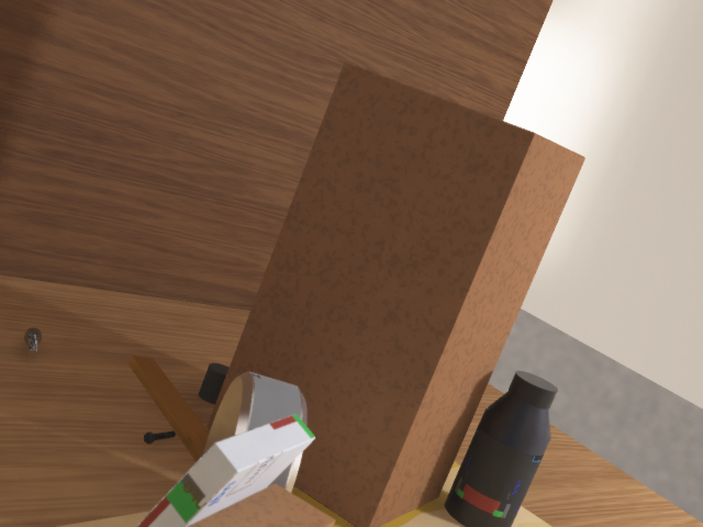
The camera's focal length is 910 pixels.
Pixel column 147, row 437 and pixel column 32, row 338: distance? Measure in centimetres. 12.5 cm
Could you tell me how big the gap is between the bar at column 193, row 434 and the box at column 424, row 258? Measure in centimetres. 1.0 cm
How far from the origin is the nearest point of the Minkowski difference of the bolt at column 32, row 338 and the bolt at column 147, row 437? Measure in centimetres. 10.4 cm
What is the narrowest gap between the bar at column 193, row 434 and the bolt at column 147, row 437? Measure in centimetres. 0.5 cm
